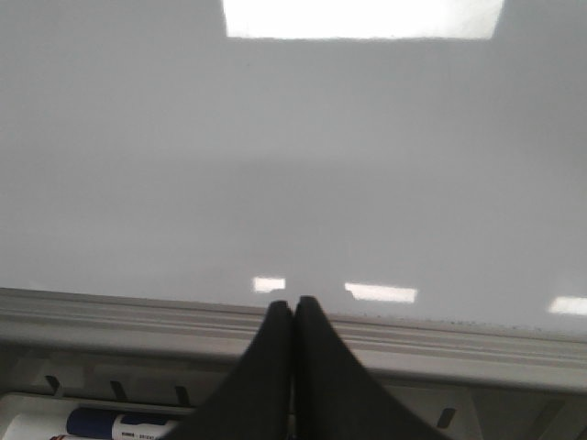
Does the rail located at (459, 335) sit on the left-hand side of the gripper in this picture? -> no
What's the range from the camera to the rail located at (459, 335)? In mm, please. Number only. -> 231
